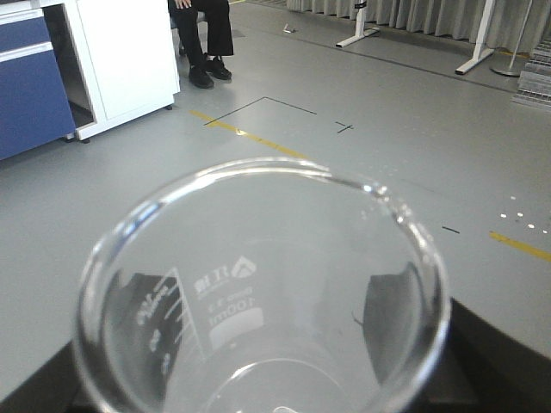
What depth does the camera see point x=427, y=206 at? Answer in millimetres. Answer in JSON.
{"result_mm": 1877}
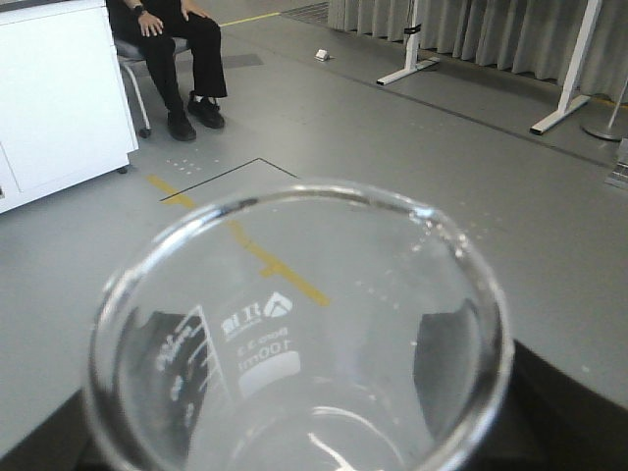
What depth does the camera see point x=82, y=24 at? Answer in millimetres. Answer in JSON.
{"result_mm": 1850}
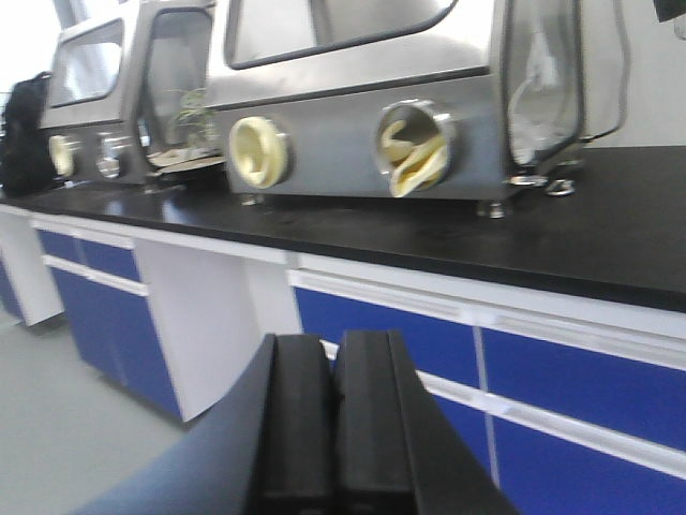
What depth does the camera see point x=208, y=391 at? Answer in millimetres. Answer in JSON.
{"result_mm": 1690}
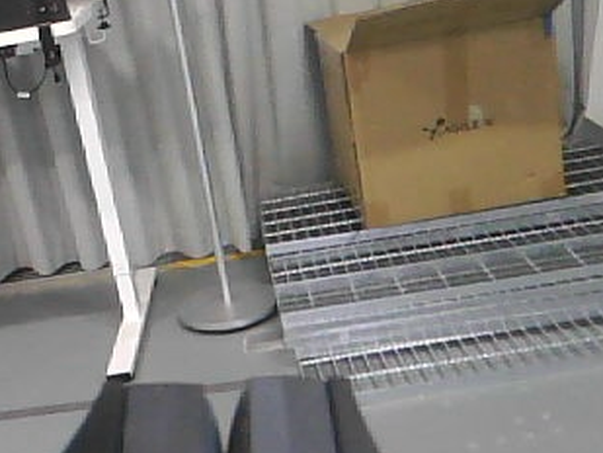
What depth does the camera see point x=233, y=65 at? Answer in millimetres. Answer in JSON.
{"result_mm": 2836}
